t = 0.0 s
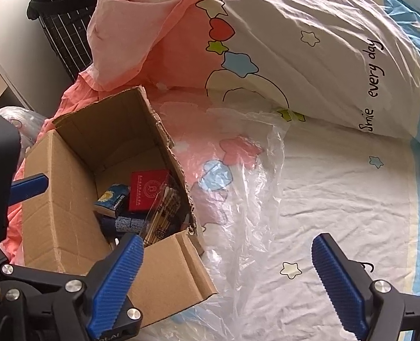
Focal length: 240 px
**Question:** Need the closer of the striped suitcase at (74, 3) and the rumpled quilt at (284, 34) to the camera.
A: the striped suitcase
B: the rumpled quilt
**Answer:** B: the rumpled quilt

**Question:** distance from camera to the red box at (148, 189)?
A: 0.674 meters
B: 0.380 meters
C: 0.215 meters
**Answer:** B: 0.380 meters

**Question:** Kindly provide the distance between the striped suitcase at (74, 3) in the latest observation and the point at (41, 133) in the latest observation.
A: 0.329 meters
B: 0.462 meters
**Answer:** B: 0.462 meters

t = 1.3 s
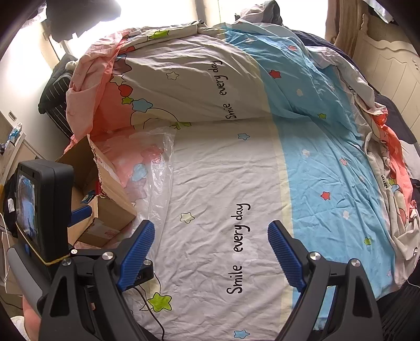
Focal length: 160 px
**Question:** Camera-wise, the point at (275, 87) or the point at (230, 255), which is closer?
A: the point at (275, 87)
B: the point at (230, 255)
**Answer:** B: the point at (230, 255)

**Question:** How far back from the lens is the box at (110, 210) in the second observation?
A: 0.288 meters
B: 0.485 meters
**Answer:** A: 0.288 meters

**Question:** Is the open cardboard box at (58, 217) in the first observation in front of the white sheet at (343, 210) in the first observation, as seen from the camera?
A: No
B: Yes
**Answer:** B: Yes

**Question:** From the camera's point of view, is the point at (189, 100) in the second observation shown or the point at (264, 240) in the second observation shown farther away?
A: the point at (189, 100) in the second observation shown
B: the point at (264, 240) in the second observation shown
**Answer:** A: the point at (189, 100) in the second observation shown

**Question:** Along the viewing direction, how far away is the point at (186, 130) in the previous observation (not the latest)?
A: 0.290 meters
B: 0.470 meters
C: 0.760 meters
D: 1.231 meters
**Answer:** B: 0.470 meters

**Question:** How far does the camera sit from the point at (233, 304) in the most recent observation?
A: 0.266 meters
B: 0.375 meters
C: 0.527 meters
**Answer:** A: 0.266 meters

